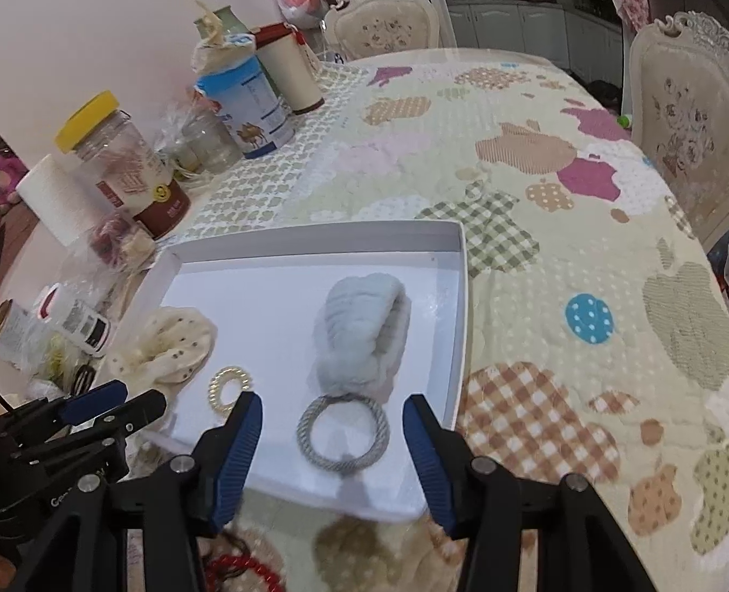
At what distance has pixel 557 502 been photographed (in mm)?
64

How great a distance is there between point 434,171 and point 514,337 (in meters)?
0.210

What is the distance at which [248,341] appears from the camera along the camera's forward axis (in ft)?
0.875

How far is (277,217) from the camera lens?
36.6cm

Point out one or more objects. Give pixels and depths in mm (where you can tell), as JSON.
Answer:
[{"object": "pale blue fluffy scrunchie", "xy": [363, 335], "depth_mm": 193}, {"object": "red bead bracelet", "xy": [250, 591]}]

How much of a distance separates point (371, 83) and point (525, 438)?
660mm

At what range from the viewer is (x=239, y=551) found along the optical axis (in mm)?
163

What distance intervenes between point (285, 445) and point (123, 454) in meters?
0.113

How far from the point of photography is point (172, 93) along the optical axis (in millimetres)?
548

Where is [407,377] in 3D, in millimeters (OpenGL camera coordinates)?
(29, -54, -213)

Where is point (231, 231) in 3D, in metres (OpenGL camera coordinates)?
(-0.163, 0.082, -0.382)

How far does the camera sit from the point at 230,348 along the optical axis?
0.268m

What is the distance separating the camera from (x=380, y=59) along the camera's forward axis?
693 millimetres

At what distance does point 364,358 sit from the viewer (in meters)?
0.188

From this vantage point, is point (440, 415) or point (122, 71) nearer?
point (440, 415)

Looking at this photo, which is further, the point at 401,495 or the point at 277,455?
the point at 277,455

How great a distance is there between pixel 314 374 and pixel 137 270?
335 mm
